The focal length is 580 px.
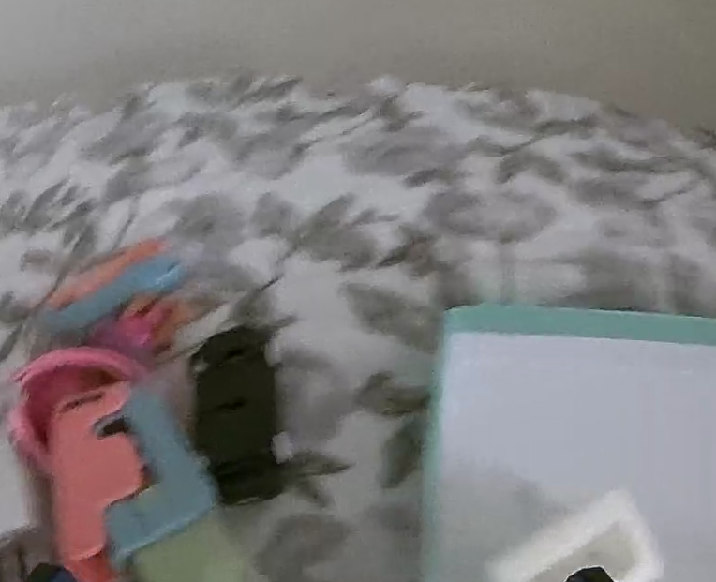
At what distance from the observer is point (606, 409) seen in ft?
0.70

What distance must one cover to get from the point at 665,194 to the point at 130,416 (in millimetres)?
314

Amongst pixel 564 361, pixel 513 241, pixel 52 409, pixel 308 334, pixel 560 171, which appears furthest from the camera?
pixel 560 171

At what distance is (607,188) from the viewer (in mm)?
317

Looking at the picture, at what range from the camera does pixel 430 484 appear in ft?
0.56

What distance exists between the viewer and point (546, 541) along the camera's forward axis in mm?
150

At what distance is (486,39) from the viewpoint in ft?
1.39

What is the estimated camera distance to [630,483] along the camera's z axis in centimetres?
19.1

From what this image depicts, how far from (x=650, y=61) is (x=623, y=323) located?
11.84 inches

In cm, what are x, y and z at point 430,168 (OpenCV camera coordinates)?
(4.3, -7.4, 33.6)

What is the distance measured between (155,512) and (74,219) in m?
0.25

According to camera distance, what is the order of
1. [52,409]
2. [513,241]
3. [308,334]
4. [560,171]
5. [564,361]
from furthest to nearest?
[560,171]
[513,241]
[308,334]
[564,361]
[52,409]

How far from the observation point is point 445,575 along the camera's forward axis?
0.17 metres

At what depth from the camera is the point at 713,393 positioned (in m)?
0.21

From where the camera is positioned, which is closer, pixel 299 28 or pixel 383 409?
pixel 383 409

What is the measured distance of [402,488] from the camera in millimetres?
202

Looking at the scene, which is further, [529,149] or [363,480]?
[529,149]

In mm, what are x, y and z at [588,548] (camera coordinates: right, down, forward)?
(71, 73, 150)

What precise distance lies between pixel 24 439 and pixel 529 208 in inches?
10.57

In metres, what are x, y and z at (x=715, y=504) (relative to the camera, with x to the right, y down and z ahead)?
(0.140, 0.074, 0.180)

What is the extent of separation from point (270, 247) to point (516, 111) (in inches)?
8.09

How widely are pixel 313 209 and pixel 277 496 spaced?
167mm
